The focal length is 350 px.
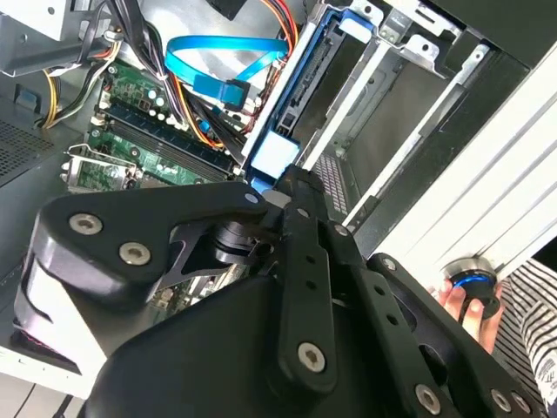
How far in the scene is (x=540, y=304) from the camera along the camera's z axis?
0.535m

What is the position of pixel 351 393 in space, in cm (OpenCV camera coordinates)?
(1.5, 3.7, 6.8)

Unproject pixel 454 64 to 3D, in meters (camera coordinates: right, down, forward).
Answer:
(0.088, -0.071, 0.170)

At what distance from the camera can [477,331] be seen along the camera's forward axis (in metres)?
0.412

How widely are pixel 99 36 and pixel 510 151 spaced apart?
0.413 meters

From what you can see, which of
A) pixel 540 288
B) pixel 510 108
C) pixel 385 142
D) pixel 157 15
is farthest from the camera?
pixel 540 288

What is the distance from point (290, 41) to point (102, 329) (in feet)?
0.730

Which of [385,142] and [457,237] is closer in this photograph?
[385,142]

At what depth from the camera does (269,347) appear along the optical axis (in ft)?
0.217

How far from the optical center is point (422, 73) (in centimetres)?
26.3

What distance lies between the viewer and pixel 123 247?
70mm

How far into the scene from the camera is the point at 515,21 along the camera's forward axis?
15.5 centimetres

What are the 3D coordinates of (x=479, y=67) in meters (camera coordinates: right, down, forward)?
(0.101, -0.070, 0.170)

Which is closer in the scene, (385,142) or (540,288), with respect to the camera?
(385,142)

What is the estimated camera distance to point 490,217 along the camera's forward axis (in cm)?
40.7

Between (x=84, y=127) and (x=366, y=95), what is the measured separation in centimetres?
29.8

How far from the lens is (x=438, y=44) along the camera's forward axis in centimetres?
17.4

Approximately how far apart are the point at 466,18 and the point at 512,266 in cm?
39.5

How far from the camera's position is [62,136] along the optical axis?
1.159 ft

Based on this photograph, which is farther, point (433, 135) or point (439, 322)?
point (433, 135)

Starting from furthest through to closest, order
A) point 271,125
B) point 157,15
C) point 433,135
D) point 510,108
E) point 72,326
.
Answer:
point 510,108
point 157,15
point 271,125
point 433,135
point 72,326

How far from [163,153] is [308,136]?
20.5 centimetres
